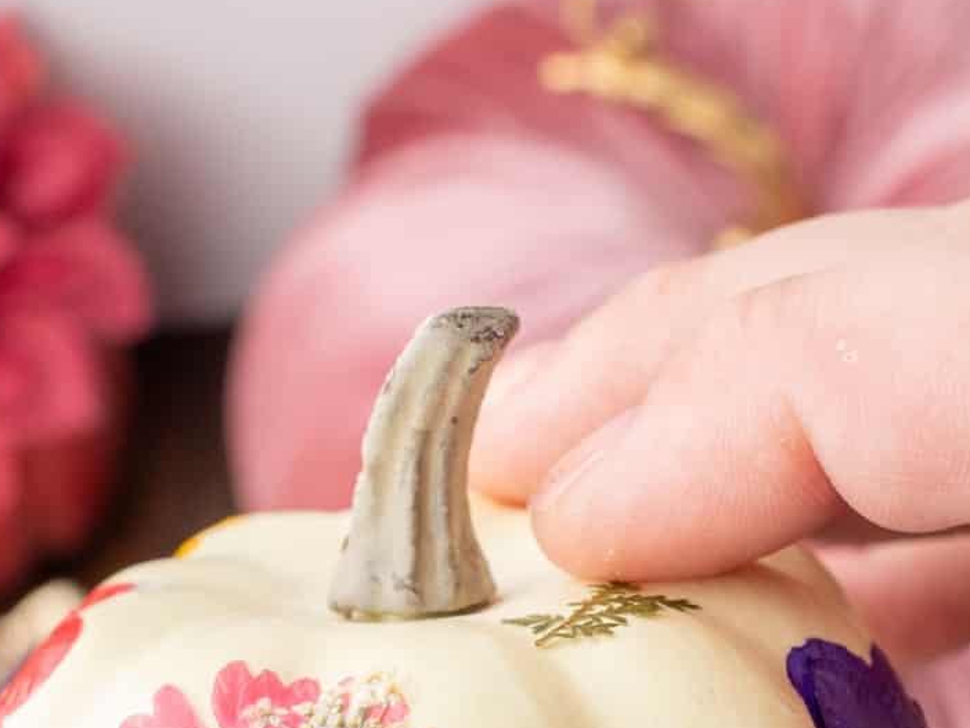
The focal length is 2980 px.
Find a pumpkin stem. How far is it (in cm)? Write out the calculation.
Pixel: (425, 479)
Edge pixels: (392, 616), (457, 313)
Span in pixels = sqrt((457 - 392)^2 + (616 - 313)^2) = 310 px
True span: about 2.6 cm
Depth = focal length * true span / span in pixels = 2980 * 2.6 / 310 = 25.0 cm
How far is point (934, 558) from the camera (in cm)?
31.8
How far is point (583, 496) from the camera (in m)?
0.254
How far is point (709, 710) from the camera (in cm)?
24.6
